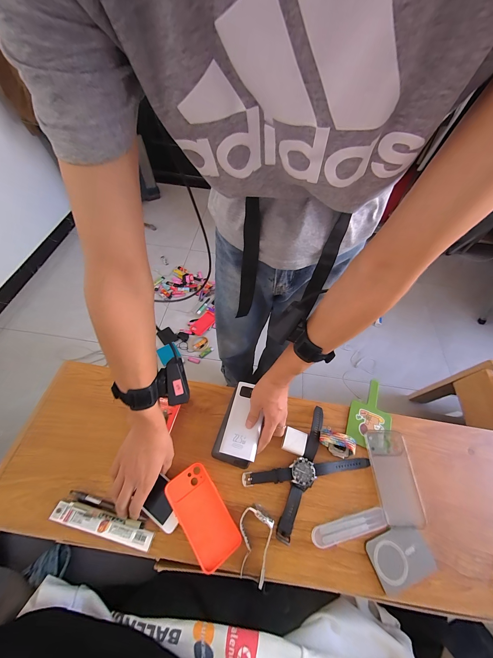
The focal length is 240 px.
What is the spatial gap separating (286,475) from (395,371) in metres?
1.159

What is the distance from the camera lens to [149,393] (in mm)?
354

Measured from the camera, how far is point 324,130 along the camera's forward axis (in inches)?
7.61

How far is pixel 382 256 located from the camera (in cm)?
27.3

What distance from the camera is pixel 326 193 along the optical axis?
10.18 inches

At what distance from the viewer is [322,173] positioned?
0.770ft

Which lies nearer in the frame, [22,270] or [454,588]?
[454,588]

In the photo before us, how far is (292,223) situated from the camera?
385mm

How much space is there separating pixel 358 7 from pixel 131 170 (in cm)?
19.6

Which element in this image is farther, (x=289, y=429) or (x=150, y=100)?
(x=289, y=429)

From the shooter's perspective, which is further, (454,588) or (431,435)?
(431,435)

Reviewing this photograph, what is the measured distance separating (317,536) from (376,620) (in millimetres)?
206

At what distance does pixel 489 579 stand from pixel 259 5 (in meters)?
0.762

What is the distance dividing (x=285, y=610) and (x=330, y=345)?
48.2 cm

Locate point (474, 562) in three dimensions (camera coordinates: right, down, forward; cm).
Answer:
(38.3, 39.2, 40.9)

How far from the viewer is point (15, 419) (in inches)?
45.73

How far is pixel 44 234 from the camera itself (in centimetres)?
158.3

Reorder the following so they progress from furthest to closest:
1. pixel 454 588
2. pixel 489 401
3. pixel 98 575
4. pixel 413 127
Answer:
pixel 489 401 → pixel 98 575 → pixel 454 588 → pixel 413 127

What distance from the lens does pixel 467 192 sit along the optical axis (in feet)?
0.643

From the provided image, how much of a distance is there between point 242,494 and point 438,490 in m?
0.381

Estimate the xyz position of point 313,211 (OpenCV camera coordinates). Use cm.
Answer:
(10.0, -17.7, 36.7)

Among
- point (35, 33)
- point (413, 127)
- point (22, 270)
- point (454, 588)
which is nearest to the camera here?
point (35, 33)

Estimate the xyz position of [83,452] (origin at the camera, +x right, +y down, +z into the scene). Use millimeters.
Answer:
(-323, 245, 482)
